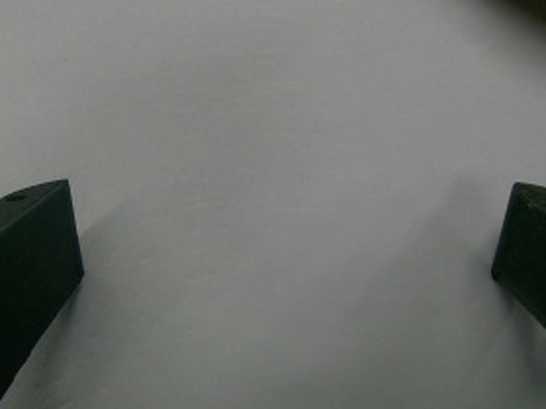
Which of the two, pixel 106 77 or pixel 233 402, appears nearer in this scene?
pixel 233 402

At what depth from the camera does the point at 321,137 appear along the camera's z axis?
11.4 centimetres

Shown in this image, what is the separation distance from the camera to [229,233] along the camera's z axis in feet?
0.334

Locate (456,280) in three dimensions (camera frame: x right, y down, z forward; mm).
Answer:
(43, 18, 100)

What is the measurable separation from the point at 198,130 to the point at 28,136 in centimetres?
4.5

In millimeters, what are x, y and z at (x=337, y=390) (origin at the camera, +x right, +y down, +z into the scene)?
(13, 39, 89)

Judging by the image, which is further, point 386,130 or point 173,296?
point 386,130

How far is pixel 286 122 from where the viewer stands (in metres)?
0.116

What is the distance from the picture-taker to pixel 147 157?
10.9cm

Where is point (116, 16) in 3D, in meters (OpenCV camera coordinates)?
(-0.048, -0.057, 0.128)

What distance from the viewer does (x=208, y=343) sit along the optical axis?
9.1cm

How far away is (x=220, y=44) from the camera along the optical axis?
0.126 meters

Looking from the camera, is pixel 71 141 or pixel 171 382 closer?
pixel 171 382

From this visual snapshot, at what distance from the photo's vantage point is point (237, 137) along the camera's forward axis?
11.3cm

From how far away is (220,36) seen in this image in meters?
0.127

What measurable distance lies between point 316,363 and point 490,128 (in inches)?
3.13

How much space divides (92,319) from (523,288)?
3.47 inches

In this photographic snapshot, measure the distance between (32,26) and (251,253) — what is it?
0.318ft

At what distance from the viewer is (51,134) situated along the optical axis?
0.363 feet

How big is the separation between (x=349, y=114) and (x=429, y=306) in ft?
0.177
